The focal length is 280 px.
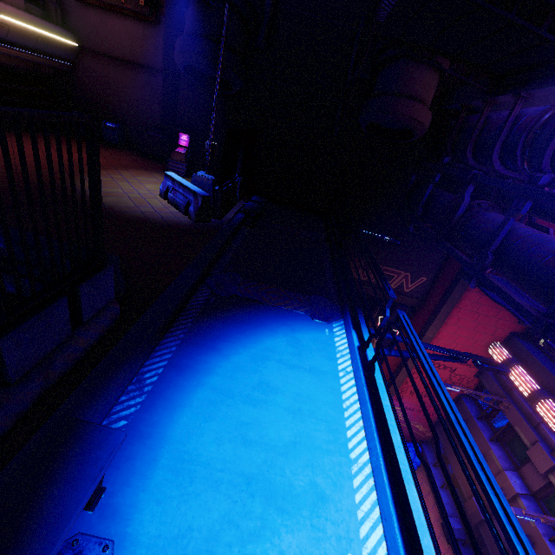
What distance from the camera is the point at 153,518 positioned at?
8.35ft

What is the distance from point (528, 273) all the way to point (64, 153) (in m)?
16.3

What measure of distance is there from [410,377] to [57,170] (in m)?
12.3

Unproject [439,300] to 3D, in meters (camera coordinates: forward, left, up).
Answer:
(14.24, -8.30, -1.18)

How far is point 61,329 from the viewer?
321 centimetres

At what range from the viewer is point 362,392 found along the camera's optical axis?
14.3 feet

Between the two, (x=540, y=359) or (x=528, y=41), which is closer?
(x=528, y=41)

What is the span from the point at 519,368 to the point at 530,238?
9.42 metres

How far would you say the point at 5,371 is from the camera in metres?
2.64

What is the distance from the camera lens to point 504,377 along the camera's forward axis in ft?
46.3

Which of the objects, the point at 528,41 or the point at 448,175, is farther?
the point at 448,175

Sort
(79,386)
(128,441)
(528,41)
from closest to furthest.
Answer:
(128,441)
(79,386)
(528,41)

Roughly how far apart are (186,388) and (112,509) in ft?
4.64

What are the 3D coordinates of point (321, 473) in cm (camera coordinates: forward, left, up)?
(325, -51, -229)

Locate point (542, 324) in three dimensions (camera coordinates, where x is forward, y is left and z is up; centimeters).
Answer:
(524, -500, -89)

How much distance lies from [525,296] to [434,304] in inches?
154

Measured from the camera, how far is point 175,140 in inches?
508

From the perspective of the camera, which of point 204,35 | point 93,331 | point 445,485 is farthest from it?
point 445,485

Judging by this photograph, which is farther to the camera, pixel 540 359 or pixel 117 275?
pixel 540 359

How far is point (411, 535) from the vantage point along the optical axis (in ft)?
9.06

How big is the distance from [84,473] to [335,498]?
8.17 ft

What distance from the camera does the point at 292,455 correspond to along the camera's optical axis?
3.34 m

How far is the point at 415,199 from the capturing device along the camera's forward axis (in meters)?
12.7
